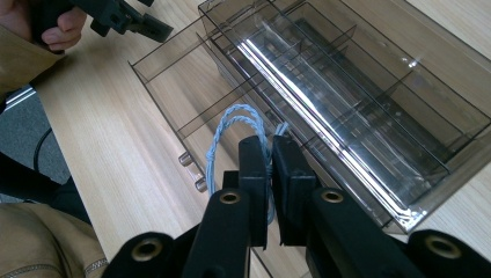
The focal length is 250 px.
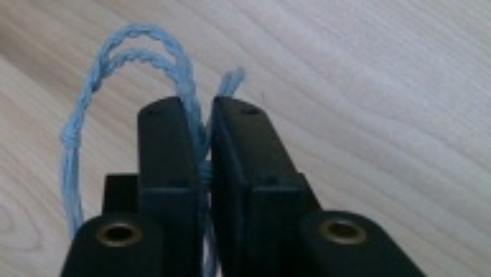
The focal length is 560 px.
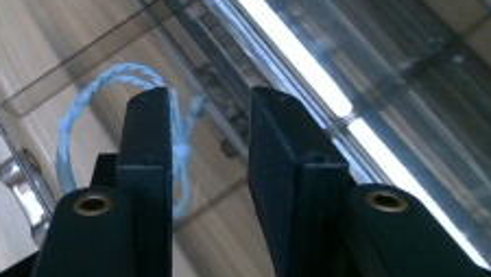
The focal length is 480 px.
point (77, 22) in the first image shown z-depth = 29 centimeters
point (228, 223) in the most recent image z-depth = 24 centimeters
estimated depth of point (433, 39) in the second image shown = 24 centimeters
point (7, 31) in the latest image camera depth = 26 centimeters
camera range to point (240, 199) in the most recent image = 24 centimeters
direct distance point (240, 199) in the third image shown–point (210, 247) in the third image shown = 3 centimeters
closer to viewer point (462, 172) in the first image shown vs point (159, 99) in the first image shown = Point (462, 172) in the first image shown
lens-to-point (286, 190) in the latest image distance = 8 centimeters
